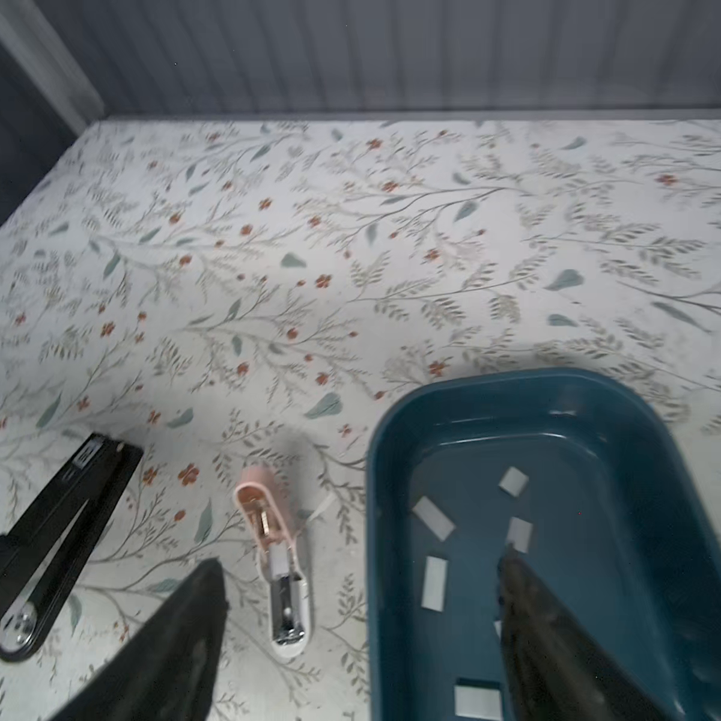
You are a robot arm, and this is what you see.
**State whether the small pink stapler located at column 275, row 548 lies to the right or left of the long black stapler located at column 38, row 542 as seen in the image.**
right

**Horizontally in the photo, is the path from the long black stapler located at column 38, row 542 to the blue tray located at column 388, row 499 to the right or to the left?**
right

